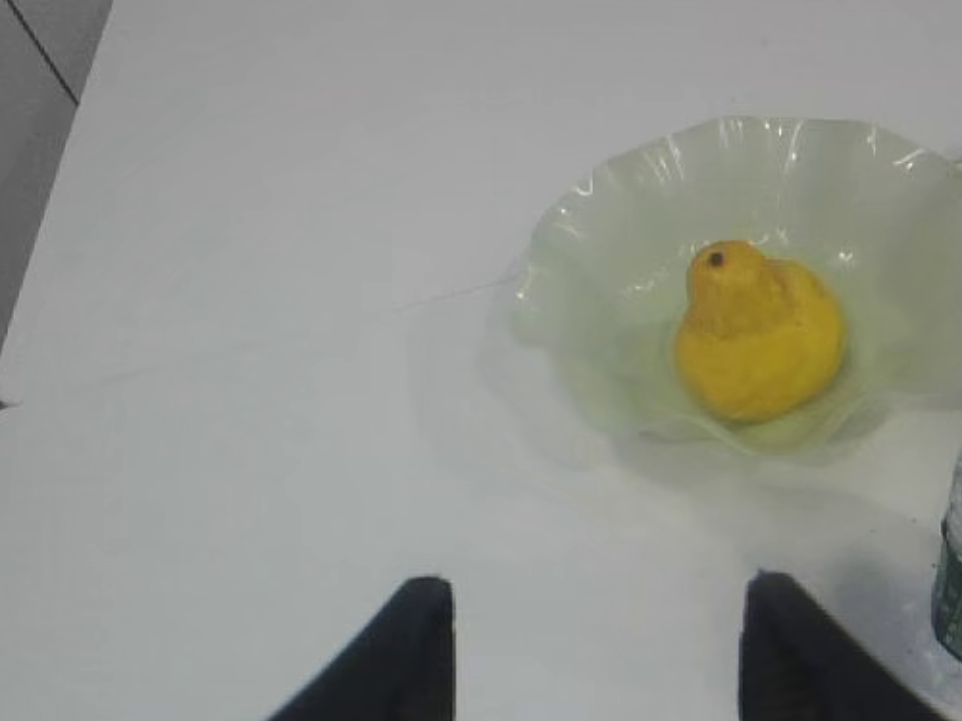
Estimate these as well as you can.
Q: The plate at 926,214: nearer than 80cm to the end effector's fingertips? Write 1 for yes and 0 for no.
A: 1
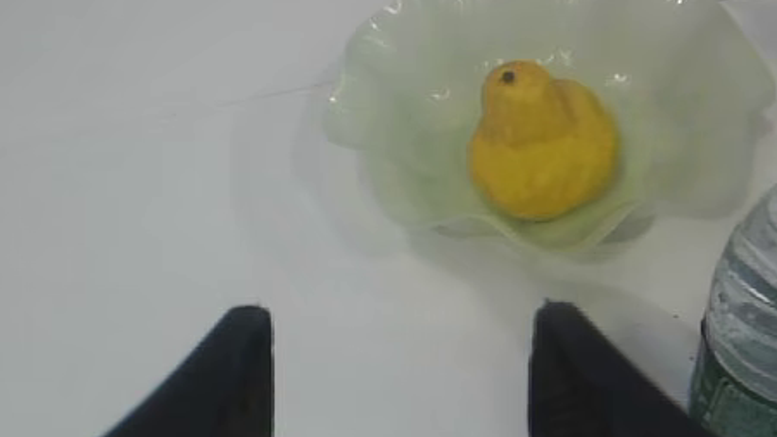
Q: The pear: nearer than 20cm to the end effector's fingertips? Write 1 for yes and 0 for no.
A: 0
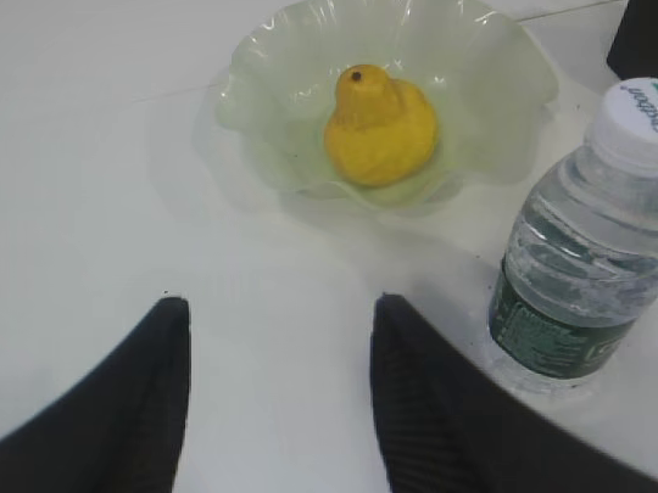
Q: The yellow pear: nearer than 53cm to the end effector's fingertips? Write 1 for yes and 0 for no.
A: 1
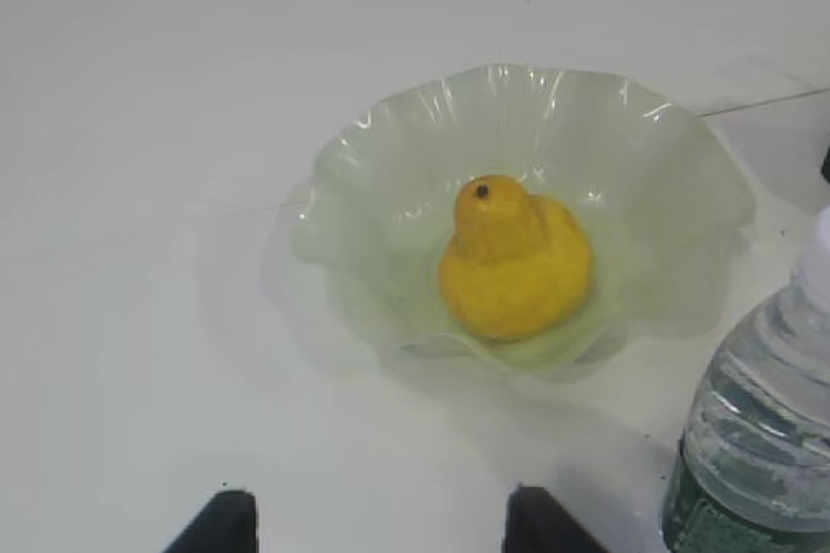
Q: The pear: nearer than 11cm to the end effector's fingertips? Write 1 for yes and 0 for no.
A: 0
